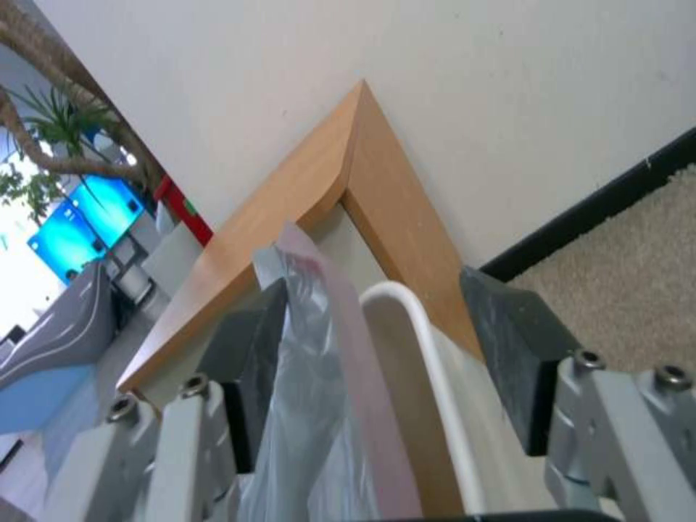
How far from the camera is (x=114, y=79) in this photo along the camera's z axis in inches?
25.97

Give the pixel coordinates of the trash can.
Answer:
[406,312]

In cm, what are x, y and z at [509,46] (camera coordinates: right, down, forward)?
(26.4, -26.7, 57.8)

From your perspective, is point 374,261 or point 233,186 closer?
point 374,261

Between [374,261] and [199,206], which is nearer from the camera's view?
[374,261]

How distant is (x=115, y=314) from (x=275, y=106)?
570.4 cm

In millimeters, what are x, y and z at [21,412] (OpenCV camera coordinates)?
(-4260, 1457, 4596)

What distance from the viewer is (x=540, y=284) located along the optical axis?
0.699 metres

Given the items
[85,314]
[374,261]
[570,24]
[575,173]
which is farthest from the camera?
[85,314]

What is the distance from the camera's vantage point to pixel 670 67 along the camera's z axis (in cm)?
57.1

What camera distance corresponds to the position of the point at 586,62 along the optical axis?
57.8cm

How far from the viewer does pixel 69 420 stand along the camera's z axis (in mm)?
4123

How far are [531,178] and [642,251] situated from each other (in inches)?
7.90

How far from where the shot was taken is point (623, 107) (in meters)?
0.603

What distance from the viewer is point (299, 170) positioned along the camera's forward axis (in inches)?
19.17

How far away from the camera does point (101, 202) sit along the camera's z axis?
15.136 ft

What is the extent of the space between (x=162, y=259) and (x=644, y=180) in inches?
48.09

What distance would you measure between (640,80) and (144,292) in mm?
5990
